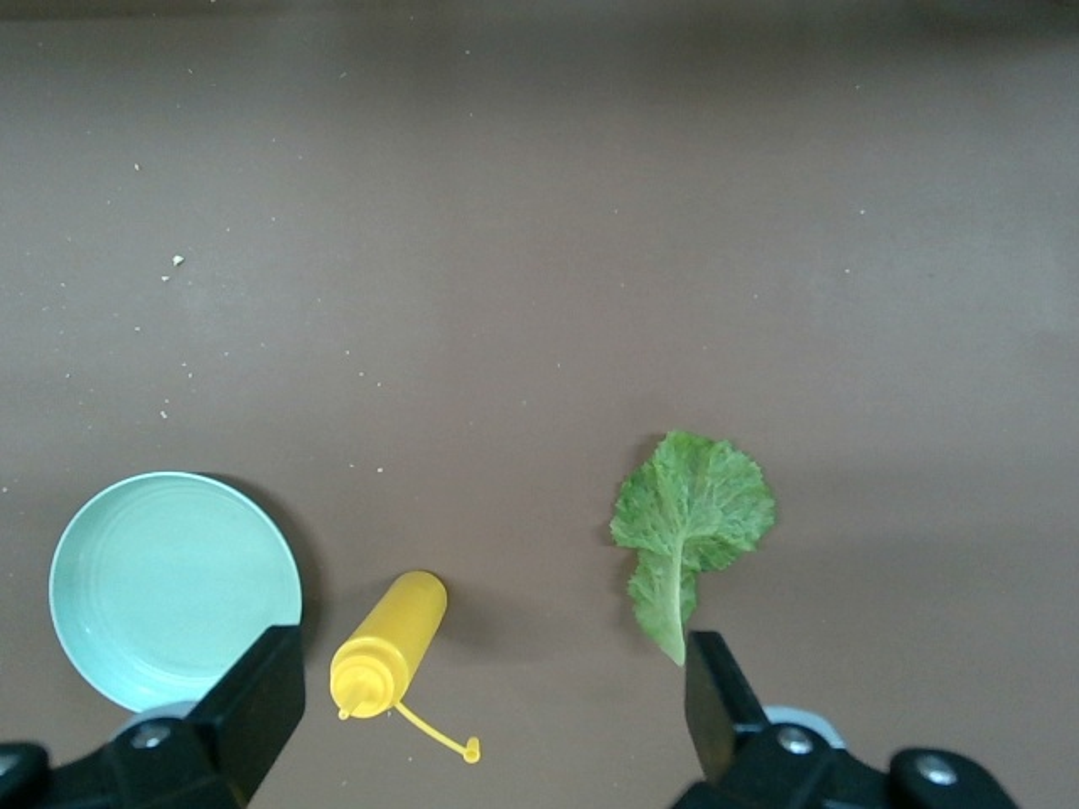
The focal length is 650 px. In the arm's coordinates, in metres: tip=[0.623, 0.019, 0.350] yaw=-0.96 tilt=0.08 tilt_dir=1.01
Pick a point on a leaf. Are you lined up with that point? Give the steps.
Leaf: pixel (687, 521)
Going straight down, the gripper lands at: (540, 465)
Offset right in the image ≈ 0.111 m
Offset up in the image ≈ -0.041 m
Image right, in the arm's axes = (cos(yaw), sin(yaw)) = (cos(-0.96), sin(-0.96)) = (0.574, -0.819)
Image up, in the arm's axes = (-sin(yaw), cos(yaw)) = (0.819, 0.574)
Move = offset right · image right + offset up · image up = 0.111 · (0.574, -0.819) + (-0.041) · (0.819, 0.574) = (0.030, -0.114) m
New position = tip + move = (0.623, 0.019) + (0.030, -0.114) = (0.653, -0.095) m
Distance to move = √(0.030² + (-0.114)²) = 0.118 m
Lined up (within 0.02 m)? 0.118 ≥ 0.02, so no
